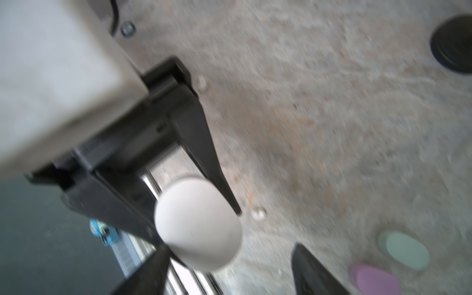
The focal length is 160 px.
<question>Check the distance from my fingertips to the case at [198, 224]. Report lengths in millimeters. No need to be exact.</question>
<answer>Roughly 22 millimeters</answer>
